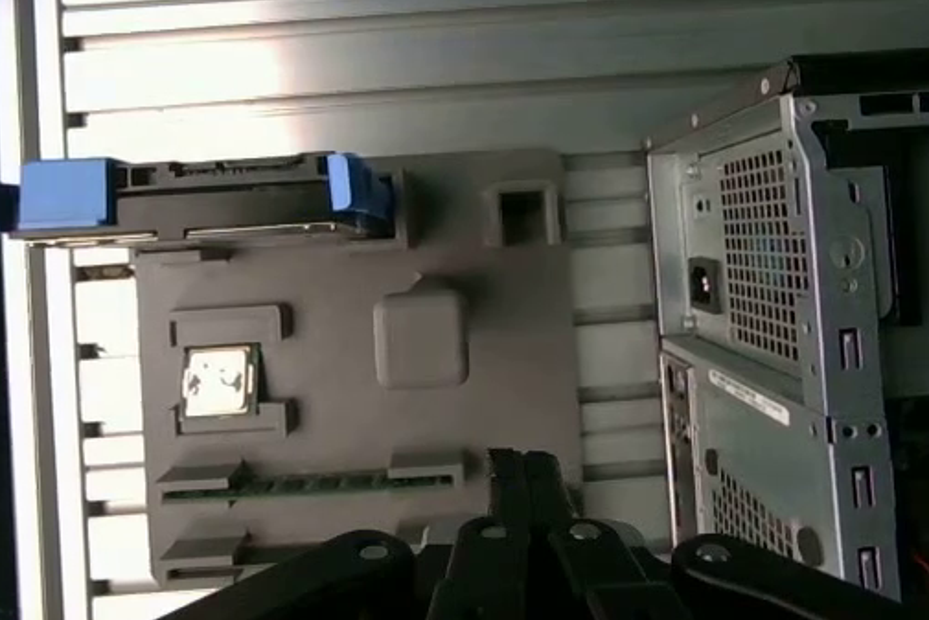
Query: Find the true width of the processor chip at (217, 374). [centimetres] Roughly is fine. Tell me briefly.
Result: The processor chip at (217, 374) is approximately 3 cm in width.
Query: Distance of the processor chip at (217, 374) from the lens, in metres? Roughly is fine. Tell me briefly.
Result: The range from the camera to the processor chip at (217, 374) is 0.36 m.
